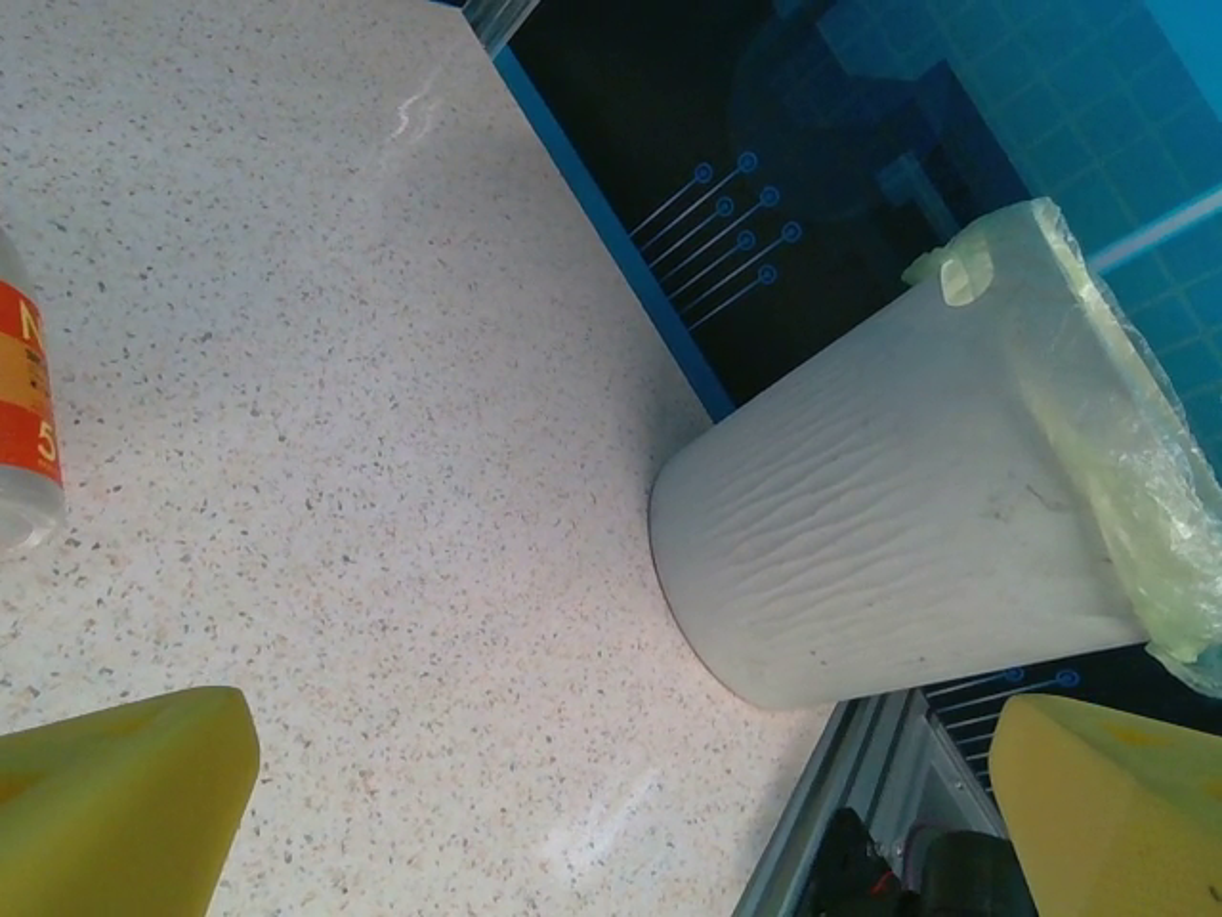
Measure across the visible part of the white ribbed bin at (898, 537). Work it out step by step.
Real size ≈ 31.2 cm
Edges: (670, 461), (1197, 445)
Apparent size = sqrt((1197 - 670)^2 + (461 - 445)^2) = 527 px
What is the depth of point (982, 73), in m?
0.549
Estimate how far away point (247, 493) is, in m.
0.341
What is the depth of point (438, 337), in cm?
47.4
